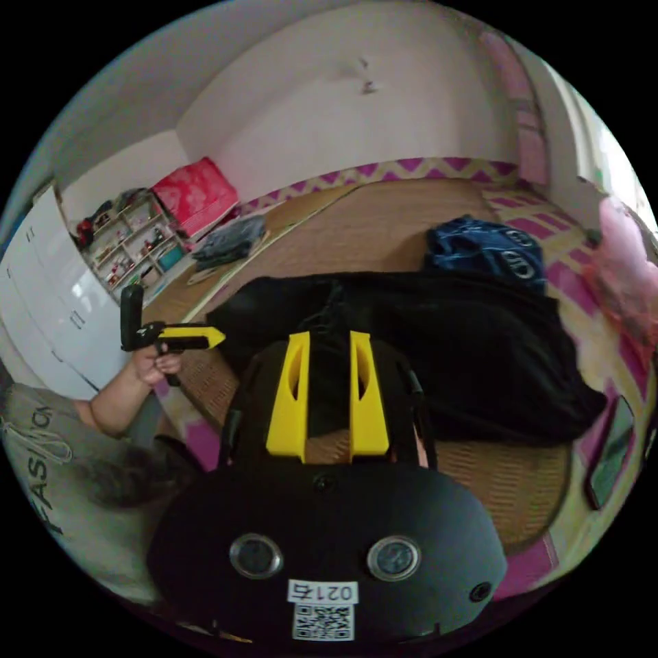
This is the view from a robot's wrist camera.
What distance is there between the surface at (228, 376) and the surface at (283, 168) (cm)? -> around 270.6 centimetres
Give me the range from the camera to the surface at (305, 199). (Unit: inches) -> around 66.2 inches
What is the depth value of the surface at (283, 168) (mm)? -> around 1901 millimetres
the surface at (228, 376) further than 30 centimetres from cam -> yes
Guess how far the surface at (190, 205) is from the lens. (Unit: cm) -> around 202.4 centimetres
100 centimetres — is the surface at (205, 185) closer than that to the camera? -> no
